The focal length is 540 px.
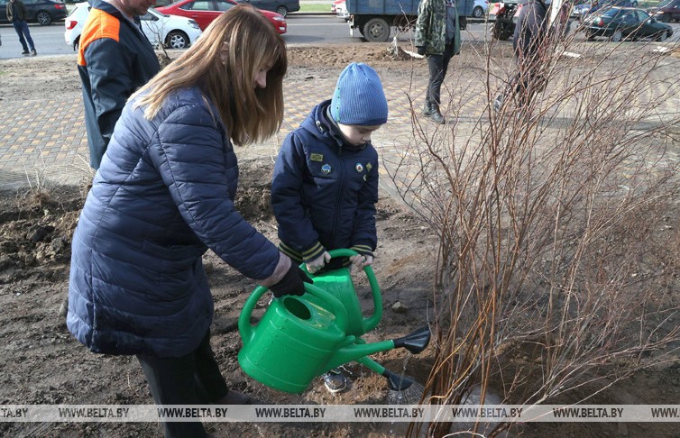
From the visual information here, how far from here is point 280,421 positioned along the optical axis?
2.23 metres

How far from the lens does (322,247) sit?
86.0 inches

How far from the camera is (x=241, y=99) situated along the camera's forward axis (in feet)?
5.22

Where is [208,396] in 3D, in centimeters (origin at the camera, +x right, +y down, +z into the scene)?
(-53, 72, 217)

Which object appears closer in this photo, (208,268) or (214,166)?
(214,166)

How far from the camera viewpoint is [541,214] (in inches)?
71.7

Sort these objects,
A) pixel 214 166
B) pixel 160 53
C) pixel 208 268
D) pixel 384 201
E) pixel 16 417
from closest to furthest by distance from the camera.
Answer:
pixel 214 166
pixel 16 417
pixel 208 268
pixel 384 201
pixel 160 53

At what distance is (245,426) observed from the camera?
2.20 m

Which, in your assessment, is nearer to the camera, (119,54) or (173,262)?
(173,262)

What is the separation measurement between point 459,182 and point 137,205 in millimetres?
971

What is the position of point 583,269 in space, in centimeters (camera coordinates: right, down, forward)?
(97, 20, 215)

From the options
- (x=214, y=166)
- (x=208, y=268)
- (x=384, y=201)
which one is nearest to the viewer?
(x=214, y=166)

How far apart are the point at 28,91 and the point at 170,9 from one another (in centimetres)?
585

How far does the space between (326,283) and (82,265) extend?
828 mm

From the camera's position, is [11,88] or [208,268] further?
[11,88]

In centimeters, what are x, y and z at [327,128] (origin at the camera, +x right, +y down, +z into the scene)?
(-5, -36, 213)

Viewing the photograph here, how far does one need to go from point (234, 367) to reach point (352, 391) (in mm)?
574

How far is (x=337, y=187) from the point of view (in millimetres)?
2195

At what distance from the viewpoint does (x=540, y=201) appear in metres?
1.65

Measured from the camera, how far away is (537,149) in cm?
265

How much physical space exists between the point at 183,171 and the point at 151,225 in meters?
0.23

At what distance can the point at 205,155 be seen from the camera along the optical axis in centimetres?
146

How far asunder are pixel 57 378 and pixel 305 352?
4.39 feet
